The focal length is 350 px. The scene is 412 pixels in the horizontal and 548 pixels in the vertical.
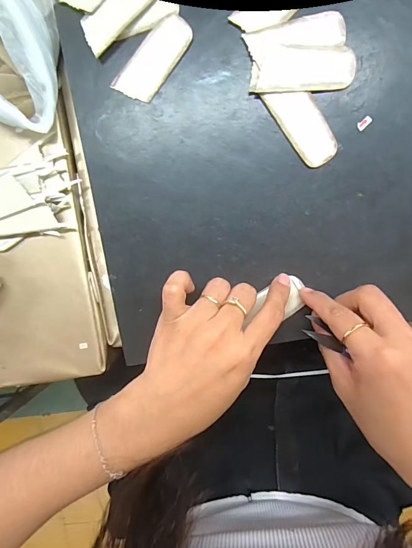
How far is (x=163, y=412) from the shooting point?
0.233 meters

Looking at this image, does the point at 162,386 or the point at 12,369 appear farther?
the point at 12,369

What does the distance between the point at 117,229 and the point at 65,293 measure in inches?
3.26

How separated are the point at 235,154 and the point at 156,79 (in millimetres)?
87

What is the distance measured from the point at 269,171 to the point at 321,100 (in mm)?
66

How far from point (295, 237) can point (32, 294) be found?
244 millimetres

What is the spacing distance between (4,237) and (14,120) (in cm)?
10.2

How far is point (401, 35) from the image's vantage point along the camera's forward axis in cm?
25.8

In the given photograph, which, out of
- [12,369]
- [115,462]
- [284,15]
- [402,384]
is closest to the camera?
[402,384]

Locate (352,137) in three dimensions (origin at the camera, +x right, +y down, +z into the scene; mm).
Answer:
(114, -106, 270)

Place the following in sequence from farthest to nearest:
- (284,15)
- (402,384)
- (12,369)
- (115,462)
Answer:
1. (12,369)
2. (284,15)
3. (115,462)
4. (402,384)

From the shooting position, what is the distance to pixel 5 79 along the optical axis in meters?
0.286

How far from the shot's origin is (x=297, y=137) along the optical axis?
271 mm

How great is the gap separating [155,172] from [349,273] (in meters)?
0.180

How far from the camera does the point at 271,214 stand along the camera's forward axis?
283 mm

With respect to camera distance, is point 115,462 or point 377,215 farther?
point 377,215

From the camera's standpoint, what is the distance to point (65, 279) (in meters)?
0.320

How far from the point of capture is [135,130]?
0.285 meters

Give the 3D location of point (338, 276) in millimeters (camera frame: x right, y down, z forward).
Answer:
(108, 2, 284)

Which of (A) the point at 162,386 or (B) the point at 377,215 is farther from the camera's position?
(B) the point at 377,215

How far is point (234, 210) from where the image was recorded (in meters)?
0.285

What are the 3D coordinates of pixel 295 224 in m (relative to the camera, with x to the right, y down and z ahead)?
(0.073, -0.040, 0.283)

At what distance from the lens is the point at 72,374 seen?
1.083 ft
